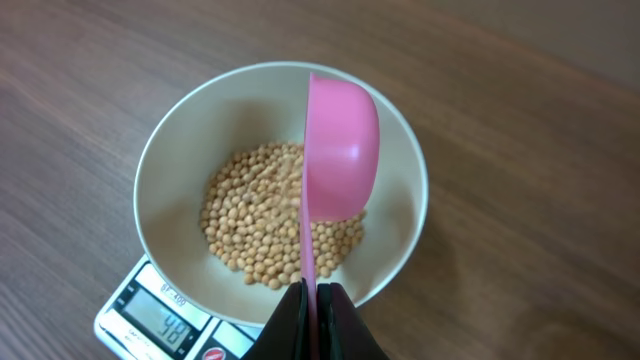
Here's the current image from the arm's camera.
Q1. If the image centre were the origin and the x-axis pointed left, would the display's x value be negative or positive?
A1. Positive

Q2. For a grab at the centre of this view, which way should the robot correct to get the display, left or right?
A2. Left

